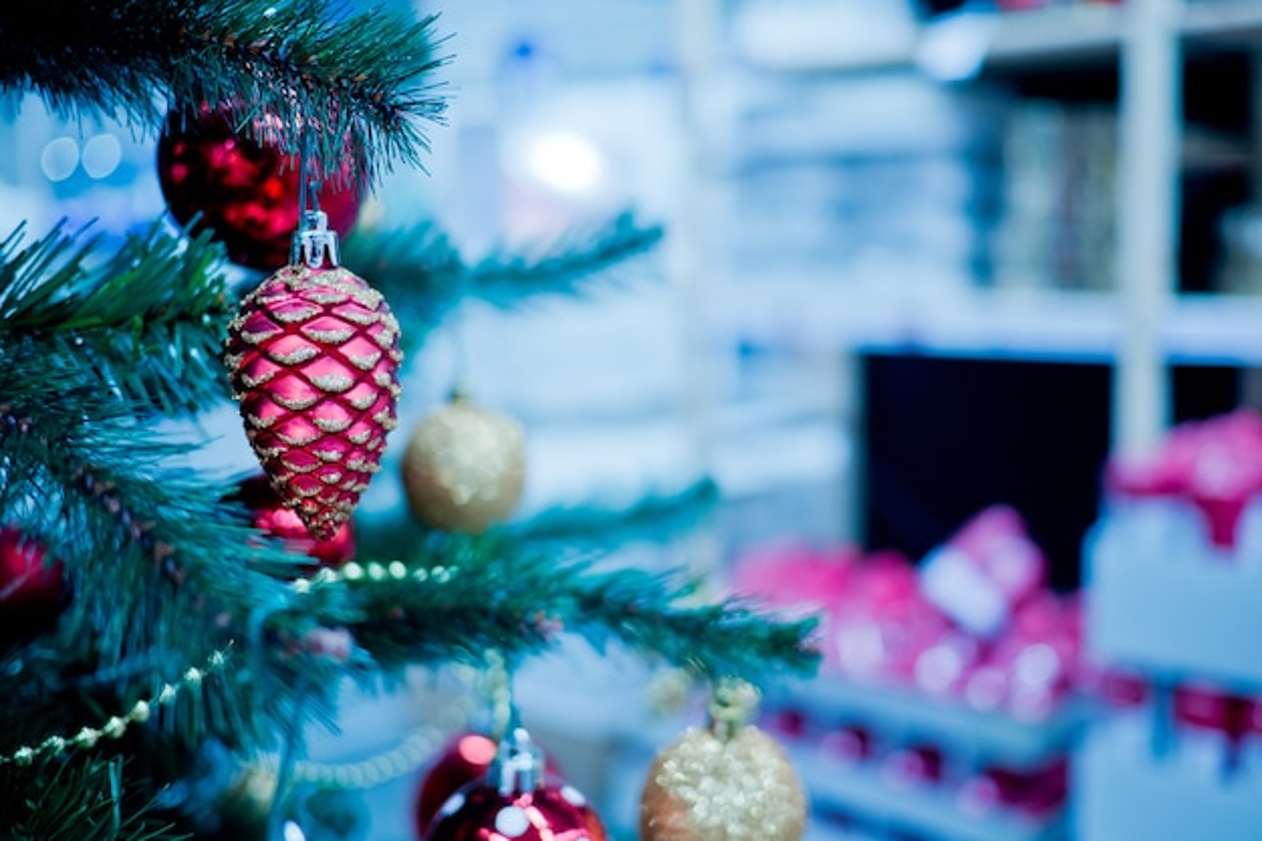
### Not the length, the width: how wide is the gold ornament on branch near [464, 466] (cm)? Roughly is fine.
approx. 5 cm

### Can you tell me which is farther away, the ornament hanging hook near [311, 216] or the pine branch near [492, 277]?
the pine branch

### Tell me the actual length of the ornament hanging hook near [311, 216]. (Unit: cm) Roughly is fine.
approx. 5 cm

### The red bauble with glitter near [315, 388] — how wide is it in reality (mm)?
approx. 53 mm

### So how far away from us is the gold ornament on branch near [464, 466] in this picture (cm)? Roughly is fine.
approx. 82 cm

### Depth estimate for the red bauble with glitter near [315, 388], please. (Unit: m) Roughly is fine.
approx. 0.61 m

